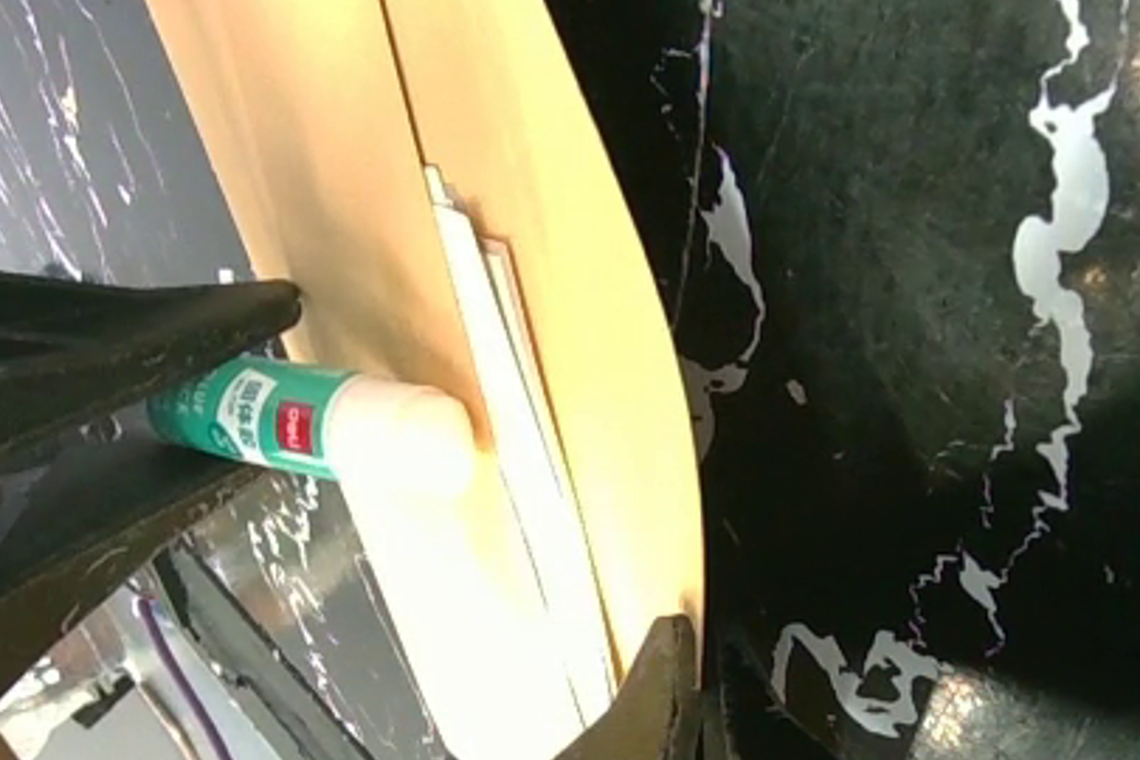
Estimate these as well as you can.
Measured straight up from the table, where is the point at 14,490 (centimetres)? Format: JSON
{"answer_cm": 6.0}
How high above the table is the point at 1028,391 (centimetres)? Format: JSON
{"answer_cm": 0.0}
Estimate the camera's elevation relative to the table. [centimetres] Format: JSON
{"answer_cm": 7.6}
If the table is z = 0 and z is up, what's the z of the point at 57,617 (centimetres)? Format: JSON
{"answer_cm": 6.6}
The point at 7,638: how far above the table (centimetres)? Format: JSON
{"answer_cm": 7.4}
